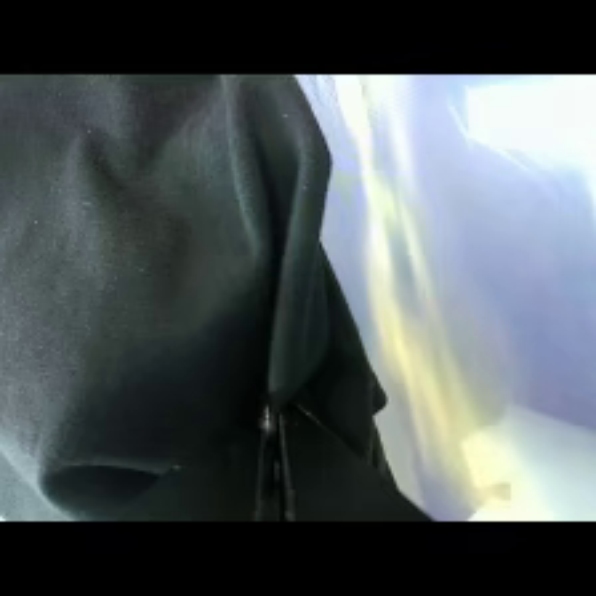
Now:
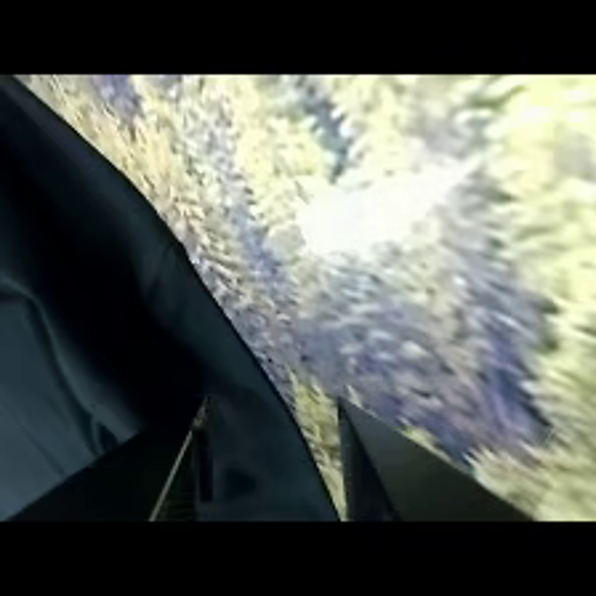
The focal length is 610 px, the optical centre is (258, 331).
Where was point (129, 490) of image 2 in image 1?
on the gripper
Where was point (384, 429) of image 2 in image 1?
on the gripper
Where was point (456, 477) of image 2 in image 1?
on the gripper
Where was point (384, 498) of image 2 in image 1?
on the gripper
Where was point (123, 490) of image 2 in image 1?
on the gripper
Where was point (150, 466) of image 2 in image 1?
on the gripper
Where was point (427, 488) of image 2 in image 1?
on the gripper
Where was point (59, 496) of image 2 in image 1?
on the gripper
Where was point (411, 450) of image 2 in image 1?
on the gripper
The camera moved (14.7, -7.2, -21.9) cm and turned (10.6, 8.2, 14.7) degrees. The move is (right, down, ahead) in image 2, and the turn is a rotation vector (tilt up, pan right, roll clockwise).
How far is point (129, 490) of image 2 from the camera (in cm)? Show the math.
In image 1: it moves with the camera, so can't triangulate
Depth by eye ≈ 10.7 cm
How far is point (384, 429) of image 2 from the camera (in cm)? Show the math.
In image 1: it moves with the camera, so can't triangulate
Depth by eye ≈ 14.0 cm
